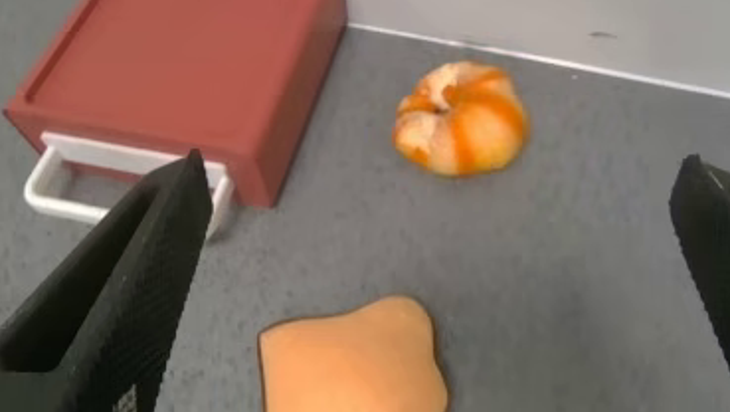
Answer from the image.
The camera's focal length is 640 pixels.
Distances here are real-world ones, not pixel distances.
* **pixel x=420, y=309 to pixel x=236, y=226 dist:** 163 millimeters
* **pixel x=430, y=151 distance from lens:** 490 millimeters
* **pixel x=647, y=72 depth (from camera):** 537 millimeters
